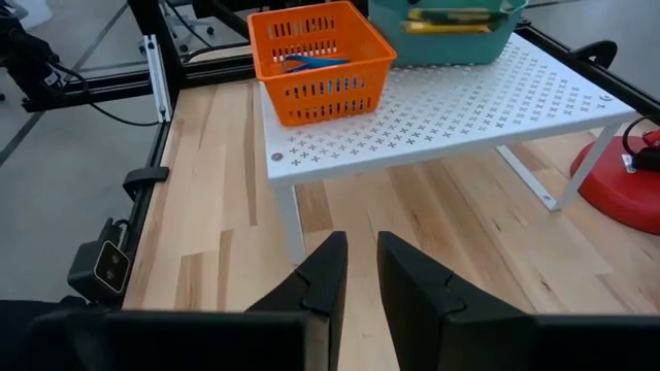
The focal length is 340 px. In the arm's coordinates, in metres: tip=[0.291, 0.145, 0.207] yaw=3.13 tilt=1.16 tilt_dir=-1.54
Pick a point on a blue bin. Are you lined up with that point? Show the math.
Blue bin: at (468, 47)
Going straight down, the gripper lands: below the picture
Offset right in the picture ~ 0.128 m
Offset up in the picture ~ 0.281 m
Picture right, in the arm's axes = (cos(yaw), sin(yaw)) = (cos(3.13), sin(3.13)) = (-1.000, 0.012)
Picture up, in the arm's axes = (-sin(yaw), cos(yaw)) = (-0.012, -1.000)
Move = offset right * picture right + offset up * picture up = 0.128 * (-1.000, 0.012) + 0.281 * (-0.012, -1.000) = (-0.131, -0.279) m
Target = tip + move = (0.291, 0.145) + (-0.131, -0.279) = (0.160, -0.134) m
Distance to move = sqrt((-0.131)**2 + (-0.279)**2) = 0.308 m
Lined up (within 0.02 m)? 0.308 >= 0.02, so no
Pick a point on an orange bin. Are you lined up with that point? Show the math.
Orange bin: at (324, 30)
Going straight down, the gripper lands: below the picture
Offset right in the picture ~ -0.022 m
Offset up in the picture ~ 0.332 m
Picture right, in the arm's axes = (cos(yaw), sin(yaw)) = (cos(3.13), sin(3.13)) = (-1.000, 0.012)
Picture up, in the arm's axes = (-sin(yaw), cos(yaw)) = (-0.012, -1.000)
Move = offset right * picture right + offset up * picture up = -0.022 * (-1.000, 0.012) + 0.332 * (-0.012, -1.000) = (0.018, -0.332) m
Target = tip + move = (0.291, 0.145) + (0.018, -0.332) = (0.309, -0.187) m
Distance to move = sqrt(0.018**2 + (-0.332)**2) = 0.332 m
Lined up (within 0.02 m)? 0.332 >= 0.02, so no
